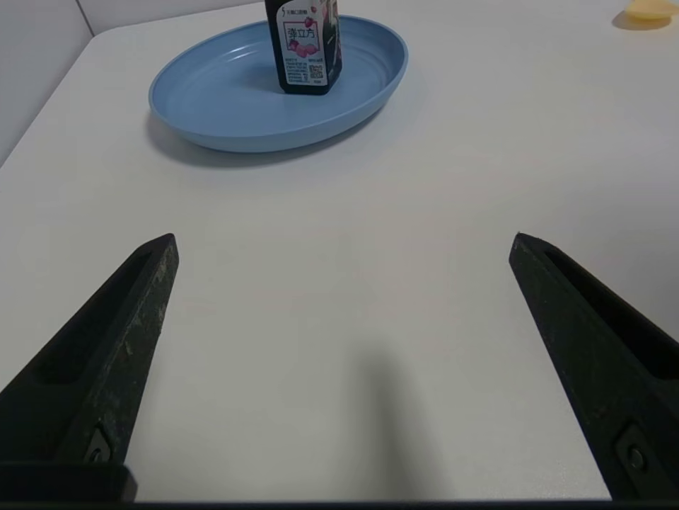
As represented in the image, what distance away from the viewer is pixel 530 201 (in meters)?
0.25

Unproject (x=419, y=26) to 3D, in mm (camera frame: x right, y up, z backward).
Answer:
(74, 212, -429)

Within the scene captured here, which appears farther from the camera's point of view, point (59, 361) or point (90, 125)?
point (90, 125)

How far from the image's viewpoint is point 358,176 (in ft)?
0.93

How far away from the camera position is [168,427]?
0.599ft

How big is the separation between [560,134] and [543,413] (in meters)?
0.19

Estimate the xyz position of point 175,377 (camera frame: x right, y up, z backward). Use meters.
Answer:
(-0.073, -0.055, -0.199)

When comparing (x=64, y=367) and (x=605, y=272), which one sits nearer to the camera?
(x=64, y=367)

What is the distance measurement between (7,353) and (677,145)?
0.38 metres

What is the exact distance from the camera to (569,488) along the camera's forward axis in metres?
0.16

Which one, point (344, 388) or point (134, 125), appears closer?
point (344, 388)

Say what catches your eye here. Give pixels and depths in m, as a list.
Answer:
- plate (222, 107): 0.354 m
- box (305, 50): 0.322 m

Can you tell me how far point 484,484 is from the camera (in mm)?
159

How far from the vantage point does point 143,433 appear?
181 millimetres

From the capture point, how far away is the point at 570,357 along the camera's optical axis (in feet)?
0.33

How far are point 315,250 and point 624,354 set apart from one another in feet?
0.57

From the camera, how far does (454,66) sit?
14.45 inches

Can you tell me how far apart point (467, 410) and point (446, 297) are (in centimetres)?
5.5
